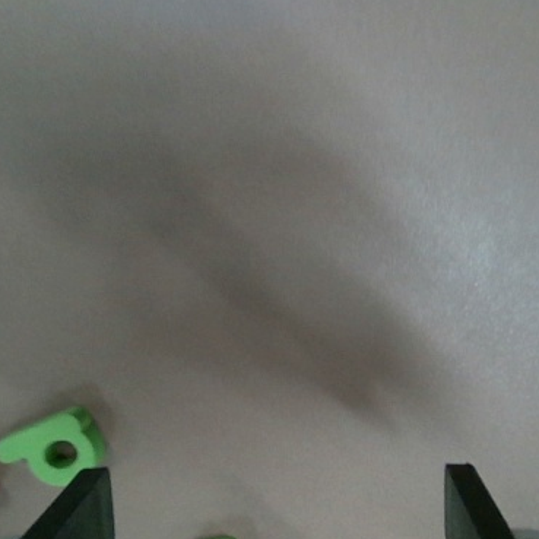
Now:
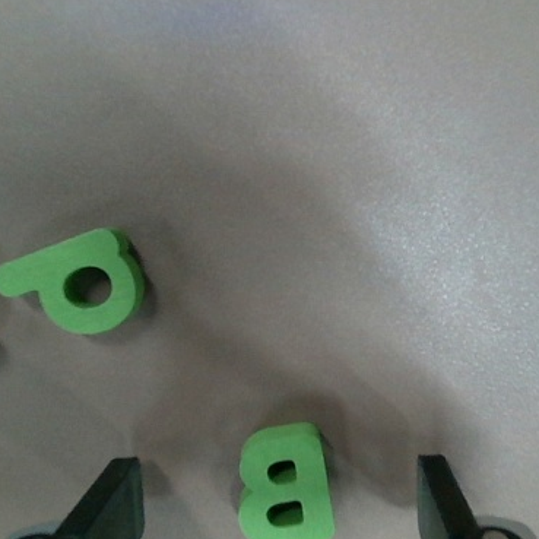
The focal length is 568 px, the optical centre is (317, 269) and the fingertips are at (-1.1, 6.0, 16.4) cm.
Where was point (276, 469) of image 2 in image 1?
out of view
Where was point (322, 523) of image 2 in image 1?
out of view
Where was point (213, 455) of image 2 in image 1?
out of view
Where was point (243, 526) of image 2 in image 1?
out of view
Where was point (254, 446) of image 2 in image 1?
out of view
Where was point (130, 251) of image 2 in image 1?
[92, 425]
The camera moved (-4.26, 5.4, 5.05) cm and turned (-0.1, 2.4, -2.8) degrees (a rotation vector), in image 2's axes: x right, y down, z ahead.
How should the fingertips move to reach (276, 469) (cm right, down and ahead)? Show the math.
Match in image 1: out of view, so can't triangulate
Depth ≈ 15.1 cm
Right of the camera = (x - centre x) × depth / focal length = (276 - 317) × 15.1 / 568 = -1.1 cm
Down from the camera = (y - centre y) × depth / focal length = (469 - 269) × 15.1 / 568 = 5.3 cm
From the fingertips = (right, down, depth) - fingertips = (-1.1, 5.3, 15.1) - (-1.1, 6.0, 16.4) = (0.0, -0.7, -1.3) cm
Between the fingers? yes
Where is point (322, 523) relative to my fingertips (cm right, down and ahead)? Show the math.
Match in image 1: out of view, so can't triangulate
Depth ≈ 14.8 cm
Right of the camera = (x - centre x) × depth / focal length = (322 - 317) × 14.8 / 568 = 0.1 cm
Down from the camera = (y - centre y) × depth / focal length = (523 - 269) × 14.8 / 568 = 6.6 cm
From the fingertips = (right, down, depth) - fingertips = (0.1, 6.6, 14.8) - (-1.1, 6.0, 16.4) = (1.2, 0.6, -1.6) cm
Between the fingers? yes
